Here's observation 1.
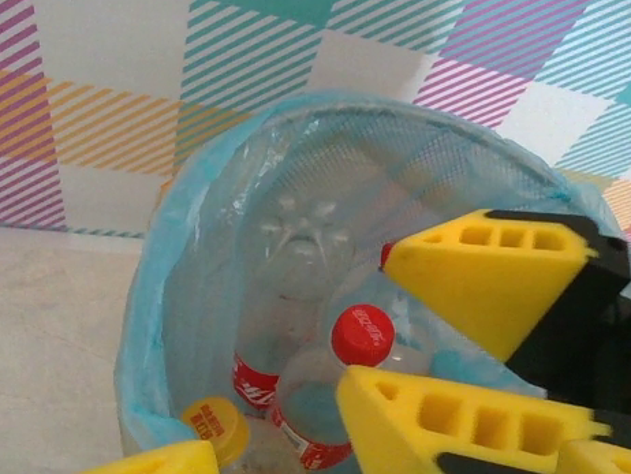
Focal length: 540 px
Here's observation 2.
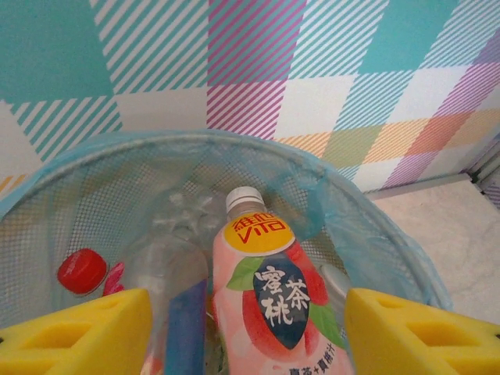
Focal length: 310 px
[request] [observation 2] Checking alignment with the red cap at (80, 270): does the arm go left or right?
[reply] left
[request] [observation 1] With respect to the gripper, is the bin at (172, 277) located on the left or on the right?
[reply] left
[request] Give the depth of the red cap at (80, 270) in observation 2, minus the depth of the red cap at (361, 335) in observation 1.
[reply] -54 mm
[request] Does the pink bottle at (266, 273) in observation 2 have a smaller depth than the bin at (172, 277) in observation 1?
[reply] yes
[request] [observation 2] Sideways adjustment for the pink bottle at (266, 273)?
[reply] right by 11 mm
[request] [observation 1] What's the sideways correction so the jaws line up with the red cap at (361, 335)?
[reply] left by 11 mm
